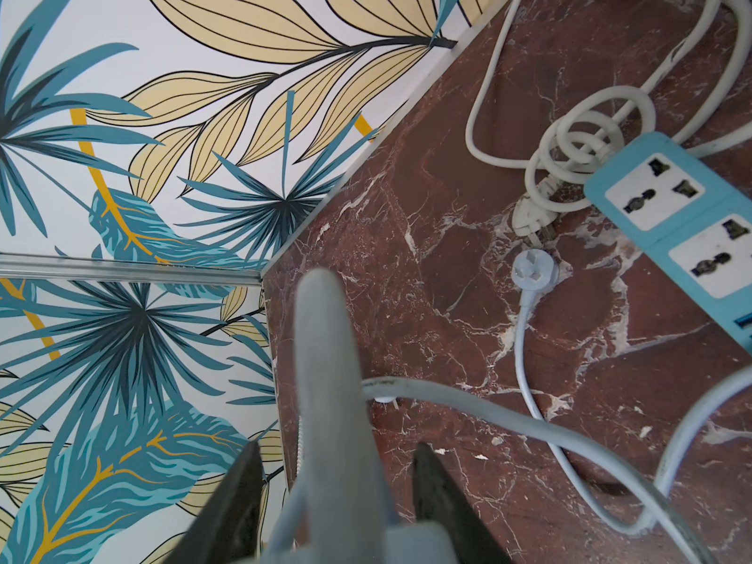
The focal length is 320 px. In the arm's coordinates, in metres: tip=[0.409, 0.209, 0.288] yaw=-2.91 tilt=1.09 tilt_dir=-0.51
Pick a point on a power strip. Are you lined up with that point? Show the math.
Power strip: pixel (685, 241)
Going straight down, the gripper lands at: (337, 457)
Gap right in the image: about 0.055 m
Gap up in the image: about 0.089 m
Image right, in the arm's axes = (cos(yaw), sin(yaw)) = (cos(-2.91), sin(-2.91)) = (-0.973, -0.230)
Image up, in the arm's axes = (-sin(yaw), cos(yaw)) = (0.230, -0.973)
Move = gap right * image right + gap up * image up = 0.055 * (-0.973, -0.230) + 0.089 * (0.230, -0.973) = (-0.033, -0.099) m
New position = tip + move = (0.409, 0.209) + (-0.033, -0.099) = (0.376, 0.110) m
Length of the move = sqrt((-0.033)^2 + (-0.099)^2) = 0.104 m
Lined up (within 0.02 m)? 0.104 >= 0.02, so no
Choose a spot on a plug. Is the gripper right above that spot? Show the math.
Plug: pixel (535, 271)
Going straight down, the gripper lands at: (337, 457)
Gap right in the image: about -0.042 m (measured in the arm's xy plane; from this camera angle, the point appears right of the landing spot)
Gap up in the image: about 0.090 m
Image right, in the arm's axes = (cos(yaw), sin(yaw)) = (cos(-2.91), sin(-2.91)) = (-0.973, -0.230)
Image up, in the arm's axes = (-sin(yaw), cos(yaw)) = (0.230, -0.973)
Move = gap right * image right + gap up * image up = -0.042 * (-0.973, -0.230) + 0.090 * (0.230, -0.973) = (0.062, -0.078) m
New position = tip + move = (0.409, 0.209) + (0.062, -0.078) = (0.471, 0.131) m
Length of the move = sqrt(0.062^2 + (-0.078)^2) = 0.100 m
Lined up (within 0.02 m)? 0.100 >= 0.02, so no
